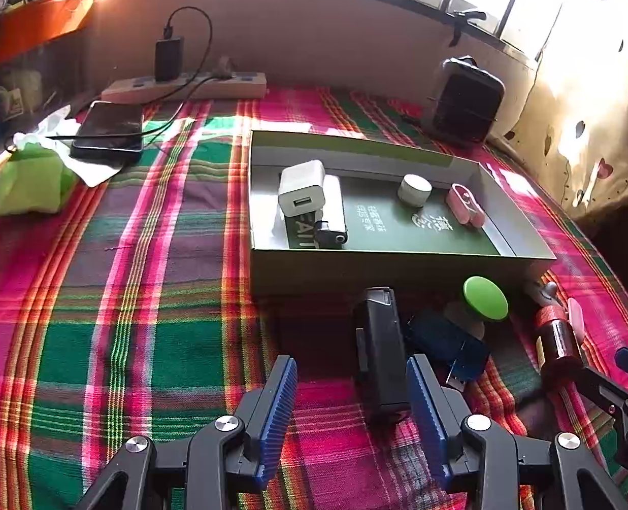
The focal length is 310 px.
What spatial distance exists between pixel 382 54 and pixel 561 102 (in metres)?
0.40

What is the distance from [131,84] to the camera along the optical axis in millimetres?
367

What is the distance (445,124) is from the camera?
415 millimetres

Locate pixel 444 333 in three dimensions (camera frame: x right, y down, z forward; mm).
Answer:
(73, 43, 160)

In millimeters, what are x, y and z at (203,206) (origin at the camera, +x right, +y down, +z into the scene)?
(-83, -37, 223)

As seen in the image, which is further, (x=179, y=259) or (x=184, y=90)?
(x=184, y=90)

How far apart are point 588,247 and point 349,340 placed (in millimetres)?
410

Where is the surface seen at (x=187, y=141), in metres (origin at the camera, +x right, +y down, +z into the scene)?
(-0.132, -0.117, 0.290)

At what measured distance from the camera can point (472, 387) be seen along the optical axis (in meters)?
0.15

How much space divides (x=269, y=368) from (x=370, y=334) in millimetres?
52

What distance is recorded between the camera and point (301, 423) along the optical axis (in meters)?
0.13

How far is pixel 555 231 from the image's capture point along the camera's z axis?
32.4 centimetres

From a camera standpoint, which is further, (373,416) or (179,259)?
(179,259)

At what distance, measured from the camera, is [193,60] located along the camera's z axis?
1.504ft

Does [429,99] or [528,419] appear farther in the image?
[429,99]

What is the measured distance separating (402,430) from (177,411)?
0.11 m

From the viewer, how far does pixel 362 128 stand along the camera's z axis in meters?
0.40

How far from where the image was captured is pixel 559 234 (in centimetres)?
31.9

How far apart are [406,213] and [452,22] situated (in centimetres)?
50.2

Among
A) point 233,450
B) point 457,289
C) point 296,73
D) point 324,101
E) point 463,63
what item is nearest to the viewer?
point 233,450

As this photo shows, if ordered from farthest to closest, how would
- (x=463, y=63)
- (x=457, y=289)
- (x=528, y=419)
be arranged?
(x=463, y=63) → (x=457, y=289) → (x=528, y=419)

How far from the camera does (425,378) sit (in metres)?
0.09

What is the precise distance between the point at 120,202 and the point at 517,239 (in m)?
0.35
